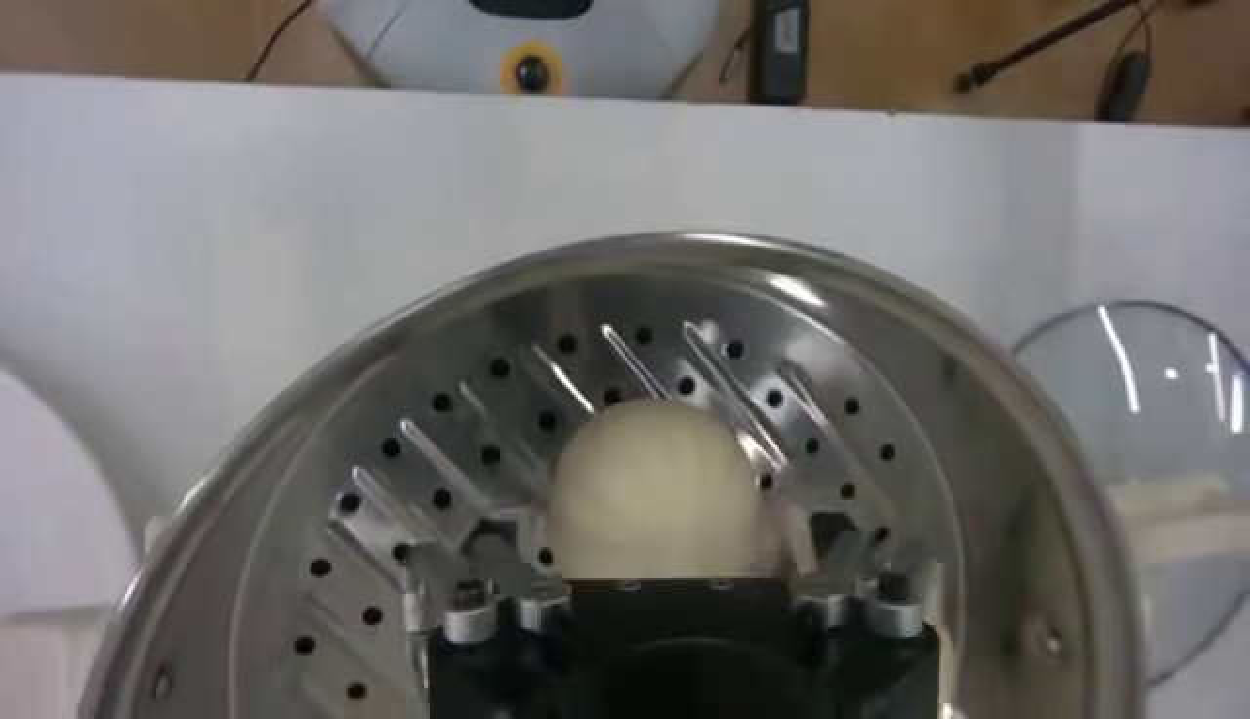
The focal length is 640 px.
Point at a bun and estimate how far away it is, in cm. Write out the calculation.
Location: (651, 489)
Endpoints: (550, 491), (757, 487)
Apparent size = √((757 − 550)² + (491 − 487)²) = 207 px
Real size ≈ 7.8 cm
Distance from the camera = focal length × real size / apparent size = 640 × 7.8 / 207 = 24.1 cm
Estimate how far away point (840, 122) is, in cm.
40.0
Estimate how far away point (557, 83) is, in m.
0.832
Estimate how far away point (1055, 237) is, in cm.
43.6
